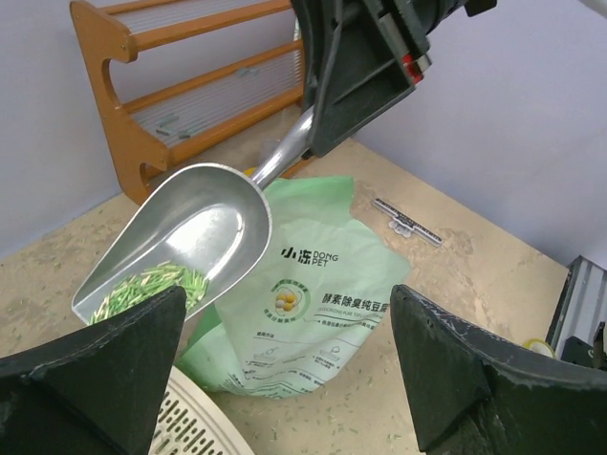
[request] the depth at the point at (379, 207)? Reply in plain English.
[reply] 72.2 centimetres from the camera.
[request] Please compute the straight-line distance between the point at (381, 182) and the point at (254, 117). Reply in plain English.
[reply] Somewhere around 31.1 centimetres.
[request] What is the distance between the camera and the point at (358, 77)? Reply in plain English.
[reply] Roughly 24.4 centimetres from the viewpoint.
[request] Tell me which of the point at (198, 408) and the point at (254, 117) is more distant from the lens. Reply in plain English.
[reply] The more distant is the point at (254, 117).
[request] How far does the camera sit from the point at (6, 226)? Reply in plain English.
[reply] 53.3 centimetres or so.
[request] is the point at (198, 427) behind the point at (381, 182) depth-wise
Write 1 for yes and 0 for no.
[reply] 0
